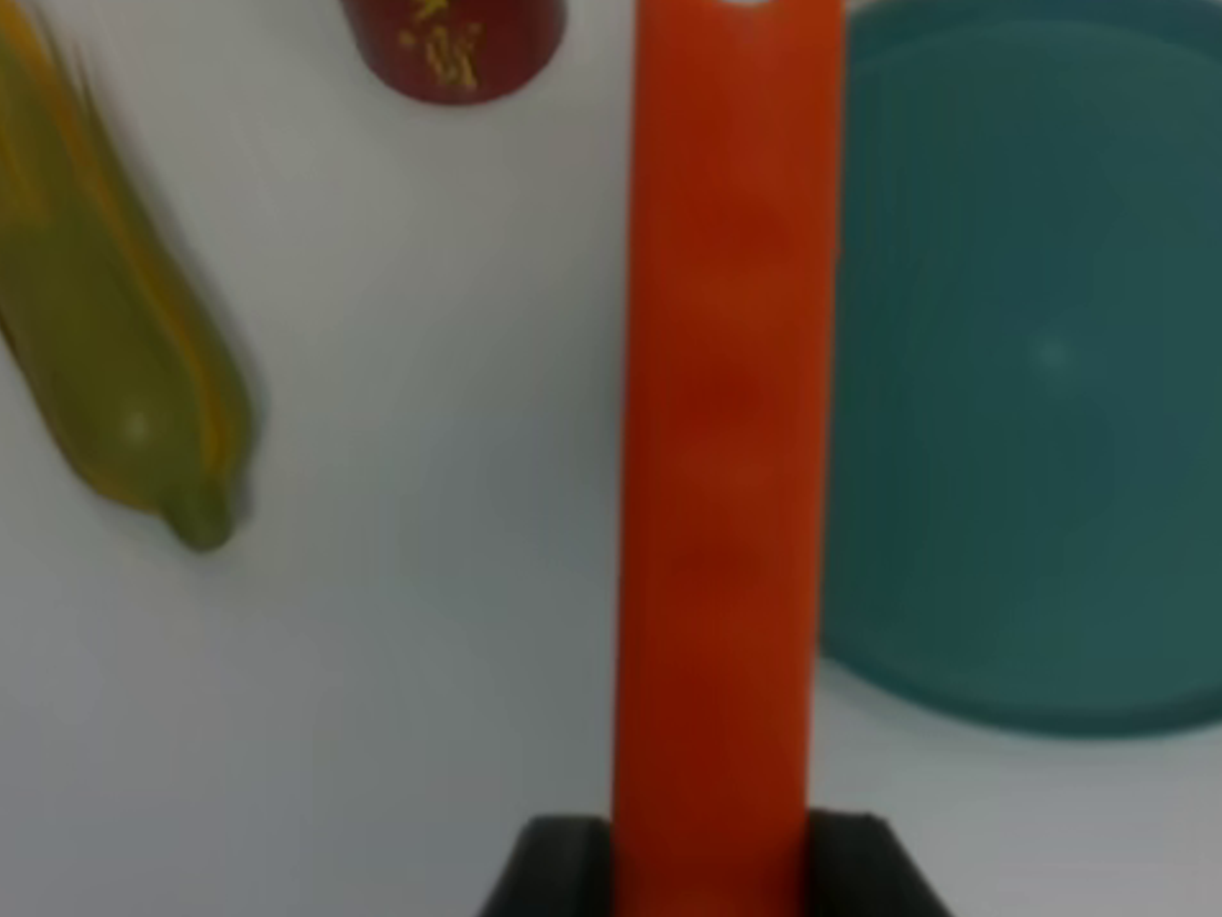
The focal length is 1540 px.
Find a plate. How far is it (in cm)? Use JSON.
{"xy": [1133, 385], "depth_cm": 41.6}
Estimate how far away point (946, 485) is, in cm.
40.8
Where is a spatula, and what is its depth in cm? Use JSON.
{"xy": [731, 434], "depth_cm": 10.4}
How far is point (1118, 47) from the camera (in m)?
0.442
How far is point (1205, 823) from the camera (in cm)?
38.6
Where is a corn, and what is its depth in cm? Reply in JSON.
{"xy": [85, 283], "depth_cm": 38.9}
